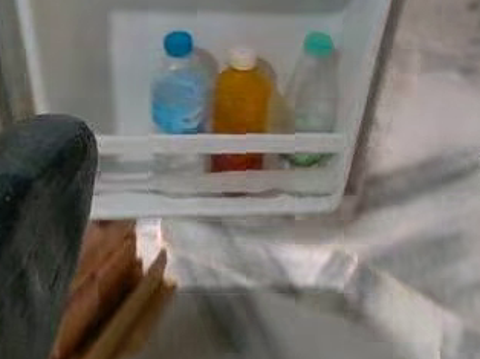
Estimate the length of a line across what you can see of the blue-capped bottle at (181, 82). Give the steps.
Physical span ≈ 6.3 cm
Endpoints: (153, 82), (211, 82)
Apparent span = 211 − 153 = 58 px
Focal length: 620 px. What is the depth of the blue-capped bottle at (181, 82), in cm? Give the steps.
Distance from the camera = focal length × physical span / apparent span = 620 × 6.3 / 58 = 67.3 cm
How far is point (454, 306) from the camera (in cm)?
99.9
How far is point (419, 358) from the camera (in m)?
0.922
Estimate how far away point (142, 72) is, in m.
0.701
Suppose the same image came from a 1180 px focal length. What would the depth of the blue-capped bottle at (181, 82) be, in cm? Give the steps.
Distance from the camera = focal length × physical span / apparent span = 1180 × 6.3 / 58 = 128.2 cm
